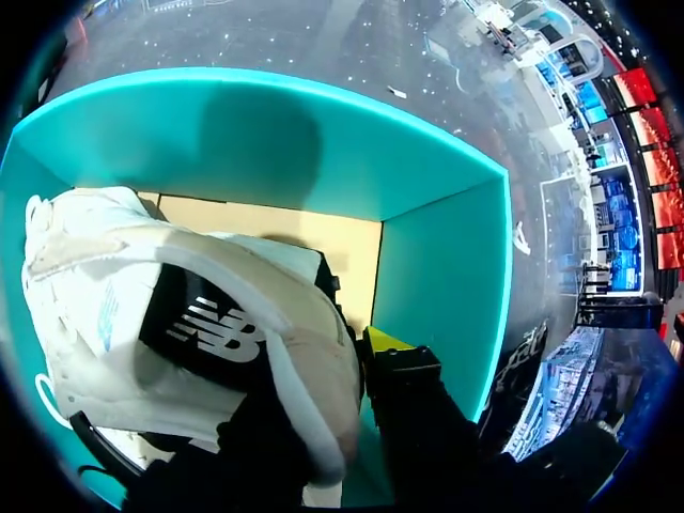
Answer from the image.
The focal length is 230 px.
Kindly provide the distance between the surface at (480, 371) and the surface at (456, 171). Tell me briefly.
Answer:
10.5 cm
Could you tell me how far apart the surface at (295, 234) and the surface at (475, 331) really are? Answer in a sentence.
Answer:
The distance is about 15.2 cm.
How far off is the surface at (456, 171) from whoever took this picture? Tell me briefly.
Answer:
10.1 cm.
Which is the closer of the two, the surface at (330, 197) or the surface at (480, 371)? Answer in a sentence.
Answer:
The surface at (480, 371) is nearer.
